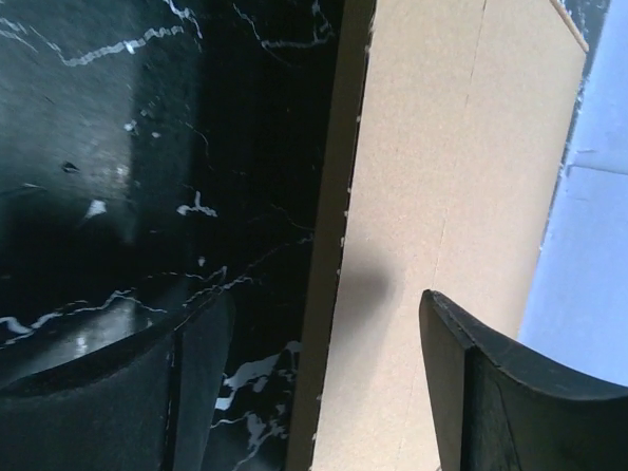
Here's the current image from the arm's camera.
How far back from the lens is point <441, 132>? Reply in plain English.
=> Point <441, 132> appears at a camera distance of 6.4 inches.
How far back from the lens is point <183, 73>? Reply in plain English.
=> Point <183, 73> appears at a camera distance of 5.7 inches.
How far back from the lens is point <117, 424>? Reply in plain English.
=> Point <117, 424> appears at a camera distance of 2.9 inches.
